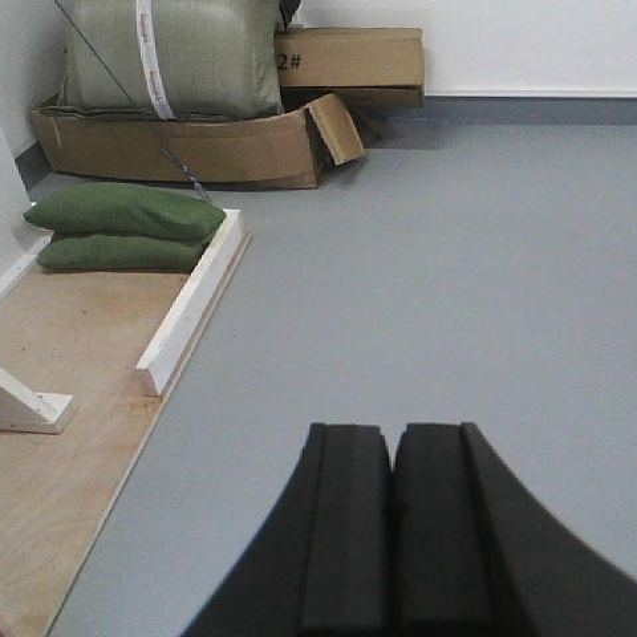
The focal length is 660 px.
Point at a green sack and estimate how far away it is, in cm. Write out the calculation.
Pixel: (98, 206)
Edge pixels: (37, 204), (223, 217)
Span in the image = √((223 - 37)² + (217 - 204)²) = 186 px
Actual span ≈ 47.3 cm
Distance from the camera = focal length × actual span / span in the image = 660 × 47.3 / 186 = 167.8 cm
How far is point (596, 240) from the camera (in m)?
1.876
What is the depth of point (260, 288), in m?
1.733
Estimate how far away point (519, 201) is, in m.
2.078
